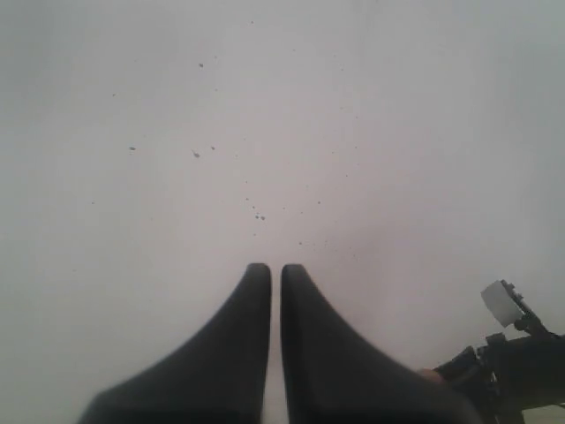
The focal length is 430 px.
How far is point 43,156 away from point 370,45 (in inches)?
9.46

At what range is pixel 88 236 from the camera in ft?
0.931

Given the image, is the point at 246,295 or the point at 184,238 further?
the point at 184,238

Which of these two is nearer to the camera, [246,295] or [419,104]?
[246,295]

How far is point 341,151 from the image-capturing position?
31.6 centimetres

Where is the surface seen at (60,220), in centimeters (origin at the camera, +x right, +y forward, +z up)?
(-14.2, 28.2, -1.8)

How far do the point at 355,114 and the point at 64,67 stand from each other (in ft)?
0.661

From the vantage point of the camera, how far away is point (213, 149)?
0.984ft

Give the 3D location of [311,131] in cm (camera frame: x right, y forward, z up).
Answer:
(2.2, 31.3, 4.4)

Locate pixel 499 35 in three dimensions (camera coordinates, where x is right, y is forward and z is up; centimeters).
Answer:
(17.2, 34.6, 12.4)

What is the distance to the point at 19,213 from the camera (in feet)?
0.911

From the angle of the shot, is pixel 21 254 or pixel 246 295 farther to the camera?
pixel 21 254

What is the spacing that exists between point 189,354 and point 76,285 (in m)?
0.242

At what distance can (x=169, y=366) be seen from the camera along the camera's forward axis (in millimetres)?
66

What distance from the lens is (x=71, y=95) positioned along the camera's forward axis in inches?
11.33

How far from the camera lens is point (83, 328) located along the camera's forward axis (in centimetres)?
27.9

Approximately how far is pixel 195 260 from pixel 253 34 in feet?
0.537

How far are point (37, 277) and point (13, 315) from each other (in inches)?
1.04

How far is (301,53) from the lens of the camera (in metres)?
0.317

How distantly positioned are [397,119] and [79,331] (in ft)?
0.861

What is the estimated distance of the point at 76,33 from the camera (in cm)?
29.2
